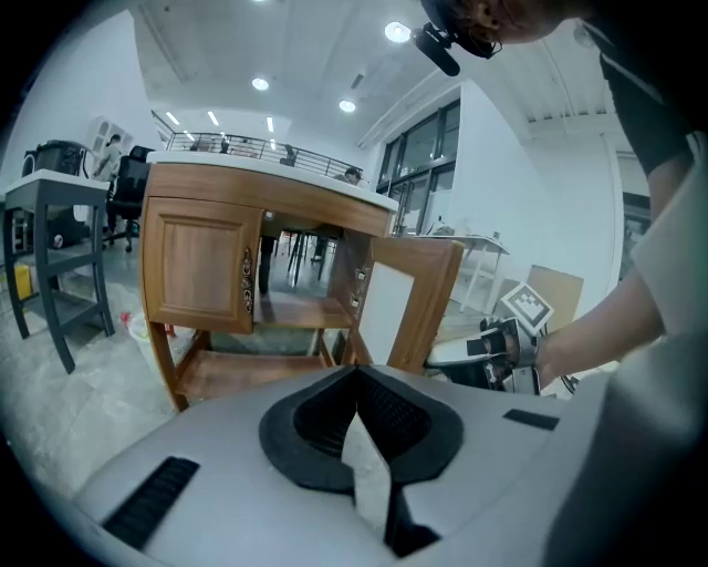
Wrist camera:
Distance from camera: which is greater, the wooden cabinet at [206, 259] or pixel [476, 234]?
pixel [476, 234]

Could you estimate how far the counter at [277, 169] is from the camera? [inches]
I'd estimate 11.3 inches.

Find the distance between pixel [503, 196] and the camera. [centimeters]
It's 172.6 centimeters away.

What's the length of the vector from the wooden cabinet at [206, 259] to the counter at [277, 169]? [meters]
That's roughly 0.236 meters.

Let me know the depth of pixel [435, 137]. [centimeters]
I'd say 321.2 centimeters.

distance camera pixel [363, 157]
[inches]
It's roughly 233.7 inches from the lens.

